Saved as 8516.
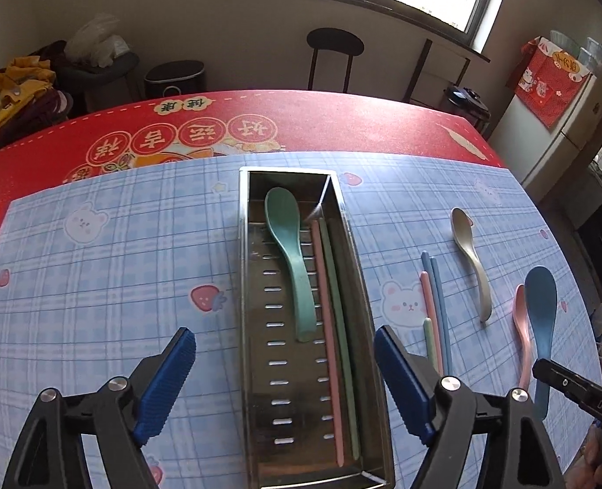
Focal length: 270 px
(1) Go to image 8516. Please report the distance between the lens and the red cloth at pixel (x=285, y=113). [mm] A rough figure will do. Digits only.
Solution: 404
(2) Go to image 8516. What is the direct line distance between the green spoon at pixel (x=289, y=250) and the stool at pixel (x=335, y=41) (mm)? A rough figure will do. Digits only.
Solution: 1090
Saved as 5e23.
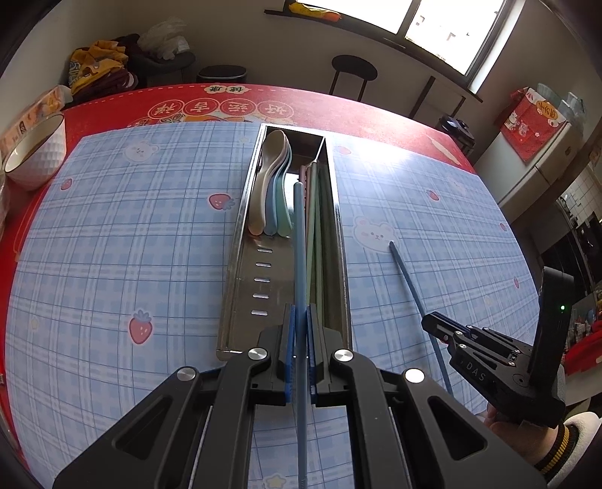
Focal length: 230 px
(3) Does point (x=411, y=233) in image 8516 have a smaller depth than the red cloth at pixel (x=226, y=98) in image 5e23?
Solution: Yes.
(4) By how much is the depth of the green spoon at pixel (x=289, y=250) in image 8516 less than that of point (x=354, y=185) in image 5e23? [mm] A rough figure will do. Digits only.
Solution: 71
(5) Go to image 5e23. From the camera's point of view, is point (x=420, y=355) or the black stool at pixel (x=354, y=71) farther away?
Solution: black stool at pixel (x=354, y=71)
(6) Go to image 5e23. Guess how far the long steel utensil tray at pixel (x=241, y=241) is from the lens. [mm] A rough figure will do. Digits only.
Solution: 186
